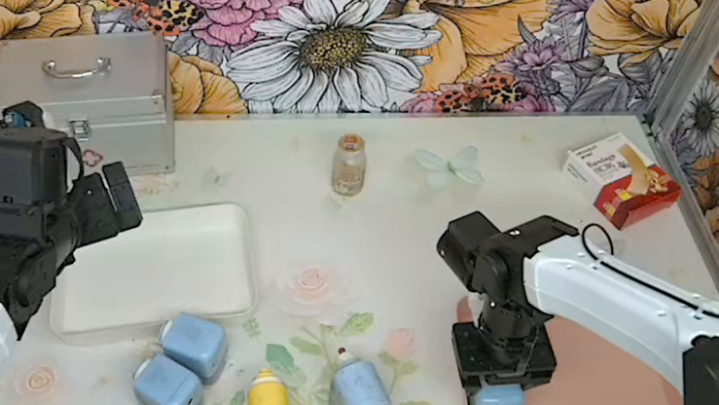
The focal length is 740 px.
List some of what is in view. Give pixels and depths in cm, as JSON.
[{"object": "blue sharpener", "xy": [197, 347], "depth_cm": 89.1}, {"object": "small glass bottle brown cap", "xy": [348, 167], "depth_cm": 113.0}, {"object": "red white cardboard box", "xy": [621, 183], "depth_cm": 109.7}, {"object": "blue sharpener", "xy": [171, 395], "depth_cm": 84.8}]
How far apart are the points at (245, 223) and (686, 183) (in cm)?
73.6
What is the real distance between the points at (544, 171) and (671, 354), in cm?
67.1
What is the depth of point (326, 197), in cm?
114.0
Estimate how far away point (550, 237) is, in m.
0.670
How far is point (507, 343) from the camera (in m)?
0.765
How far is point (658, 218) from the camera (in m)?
1.106
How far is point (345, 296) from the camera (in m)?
1.022
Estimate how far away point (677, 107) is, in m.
1.236
